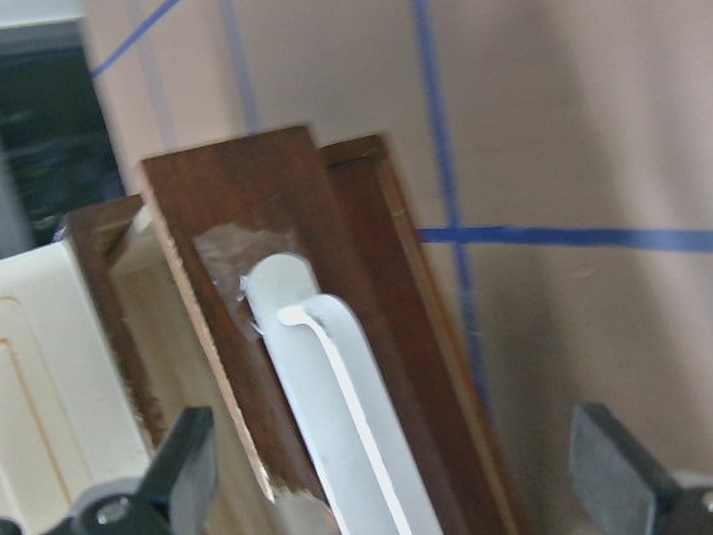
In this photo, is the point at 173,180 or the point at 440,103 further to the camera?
the point at 440,103

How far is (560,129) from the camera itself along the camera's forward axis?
0.291m

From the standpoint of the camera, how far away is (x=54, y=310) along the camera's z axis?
286 millimetres

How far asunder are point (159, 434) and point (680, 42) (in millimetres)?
291

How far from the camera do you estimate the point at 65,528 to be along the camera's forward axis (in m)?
0.099

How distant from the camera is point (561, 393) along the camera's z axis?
351mm

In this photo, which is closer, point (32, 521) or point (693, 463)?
point (32, 521)

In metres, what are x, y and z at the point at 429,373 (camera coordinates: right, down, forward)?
(0.047, 0.069, 0.384)

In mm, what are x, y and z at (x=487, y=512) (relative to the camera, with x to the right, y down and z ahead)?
(86, 161, 388)

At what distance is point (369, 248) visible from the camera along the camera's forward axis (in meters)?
0.377

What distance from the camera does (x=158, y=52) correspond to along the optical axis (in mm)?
654

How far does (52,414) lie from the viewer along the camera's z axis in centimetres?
27.8

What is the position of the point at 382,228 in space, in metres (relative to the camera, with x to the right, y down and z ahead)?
(0.017, -0.025, 0.384)

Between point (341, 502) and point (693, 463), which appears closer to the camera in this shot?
point (341, 502)

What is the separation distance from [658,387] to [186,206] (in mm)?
243

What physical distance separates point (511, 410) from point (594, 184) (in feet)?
0.551

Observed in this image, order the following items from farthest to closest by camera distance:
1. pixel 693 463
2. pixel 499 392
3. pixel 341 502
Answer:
1. pixel 499 392
2. pixel 693 463
3. pixel 341 502

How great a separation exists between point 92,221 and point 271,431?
147 millimetres

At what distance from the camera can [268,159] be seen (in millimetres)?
249

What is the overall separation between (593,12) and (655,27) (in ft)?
0.095

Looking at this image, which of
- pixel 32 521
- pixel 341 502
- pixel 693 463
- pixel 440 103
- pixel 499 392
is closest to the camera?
pixel 341 502

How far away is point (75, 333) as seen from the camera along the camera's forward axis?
28.8 cm

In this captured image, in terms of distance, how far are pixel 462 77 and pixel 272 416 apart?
0.211 m
